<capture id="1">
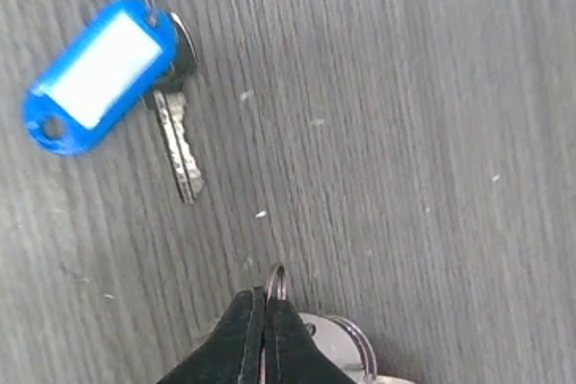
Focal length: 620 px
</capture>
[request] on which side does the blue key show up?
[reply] Left.
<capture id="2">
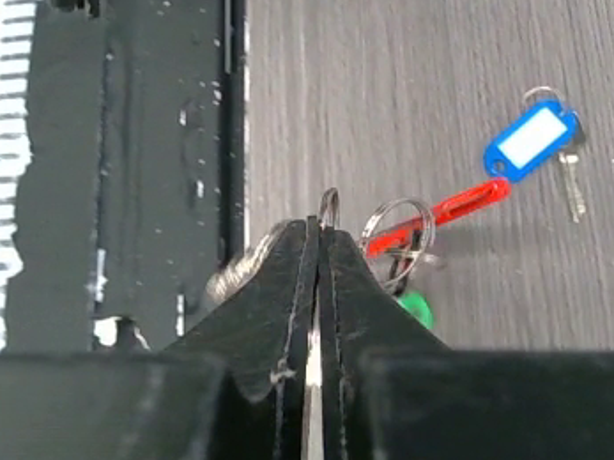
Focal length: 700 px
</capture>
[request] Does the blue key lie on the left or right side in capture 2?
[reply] Right.
